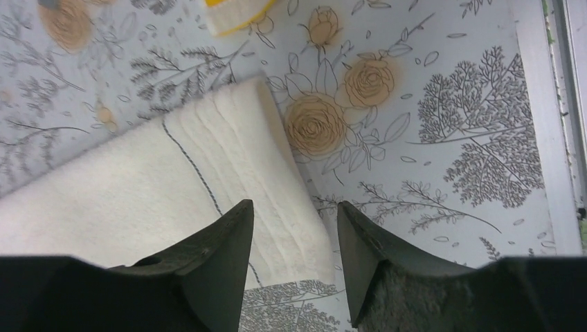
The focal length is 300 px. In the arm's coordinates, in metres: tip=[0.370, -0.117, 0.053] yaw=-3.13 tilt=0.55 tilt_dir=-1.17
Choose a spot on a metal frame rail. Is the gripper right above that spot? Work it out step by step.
Metal frame rail: at (554, 104)
Spot straight below the gripper: (313, 167)
Error right in the picture ≈ 0.126 m
Error up in the picture ≈ 0.046 m
Picture right, in the arm's axes = (cos(yaw), sin(yaw)) = (cos(-3.13), sin(-3.13)) = (-1.000, -0.012)
Picture up, in the arm's axes = (-sin(yaw), cos(yaw)) = (0.012, -1.000)
Move = error right × picture right + error up × picture up = 0.126 × (-1.000, -0.012) + 0.046 × (0.012, -1.000) = (-0.125, -0.048) m
New position = tip + move = (0.370, -0.117) + (-0.125, -0.048) = (0.245, -0.165) m
Distance to move = √((-0.125)² + (-0.048)²) = 0.134 m
Lined up (within 0.02 m)? 0.134 ≥ 0.02, so no
